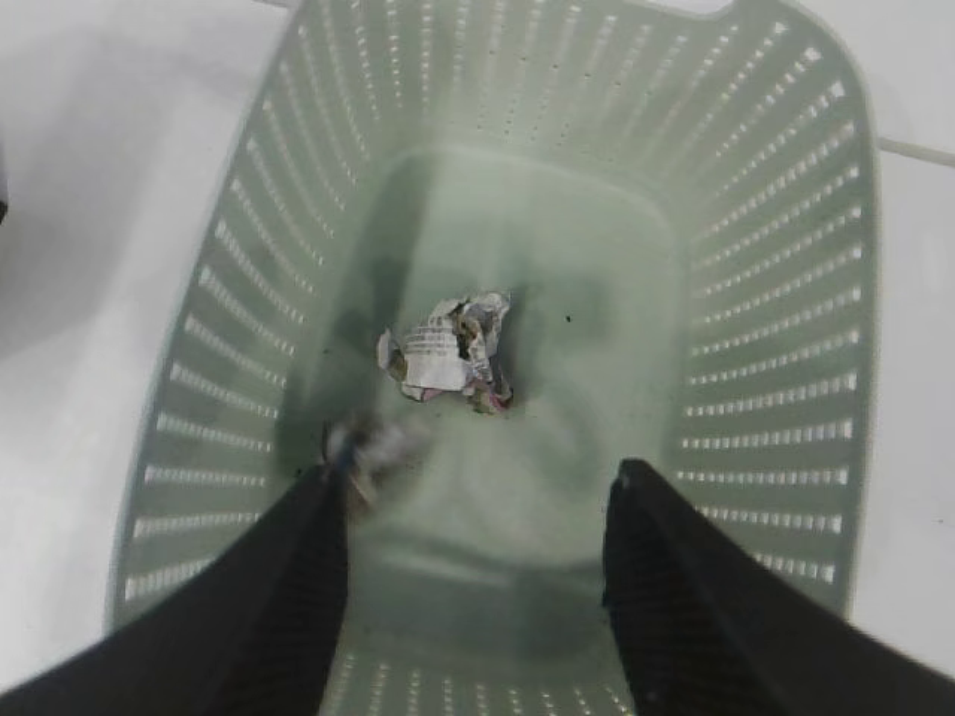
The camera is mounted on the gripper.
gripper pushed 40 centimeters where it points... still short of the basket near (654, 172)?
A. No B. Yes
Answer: A
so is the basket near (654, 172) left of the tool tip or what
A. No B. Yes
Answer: A
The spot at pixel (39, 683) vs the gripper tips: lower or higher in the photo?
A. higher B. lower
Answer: B
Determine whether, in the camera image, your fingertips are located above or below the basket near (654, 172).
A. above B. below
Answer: B
